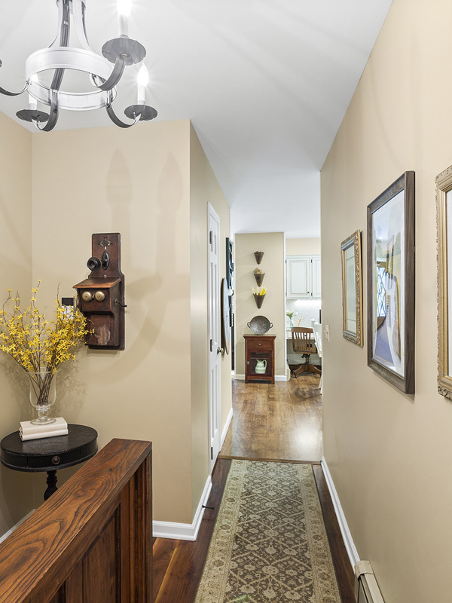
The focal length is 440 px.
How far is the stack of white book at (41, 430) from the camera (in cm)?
242.0
